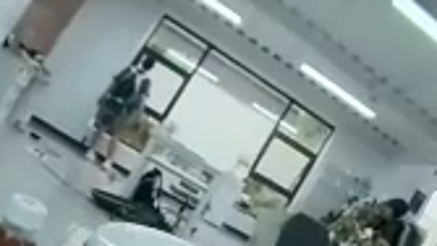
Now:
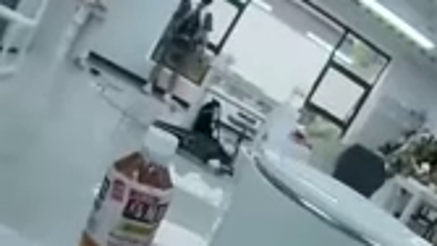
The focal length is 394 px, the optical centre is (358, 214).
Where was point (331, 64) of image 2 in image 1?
[275, 134]
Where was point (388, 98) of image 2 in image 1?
[333, 166]
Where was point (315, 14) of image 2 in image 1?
[260, 85]
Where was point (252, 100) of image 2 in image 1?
[196, 170]
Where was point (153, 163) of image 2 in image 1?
[13, 238]
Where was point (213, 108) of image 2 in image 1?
[154, 177]
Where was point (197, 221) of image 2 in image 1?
out of view
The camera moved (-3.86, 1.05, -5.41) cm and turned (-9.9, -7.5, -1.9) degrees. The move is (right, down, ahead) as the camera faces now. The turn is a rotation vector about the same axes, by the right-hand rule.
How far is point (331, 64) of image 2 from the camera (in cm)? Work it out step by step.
In image 1: (275, 134)
Lens distortion: too large to triangulate
Depth by eye ≈ 591.5 cm
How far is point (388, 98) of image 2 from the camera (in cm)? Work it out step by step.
In image 1: (333, 166)
Lens distortion: small
With the camera's turn undone = (333, 166) rotated by (9.9, 7.5, 1.9) degrees = (388, 95)
Shift in y = 95 - 98 = -3 px, too small to triangulate
Depth by eye ≈ 608.5 cm
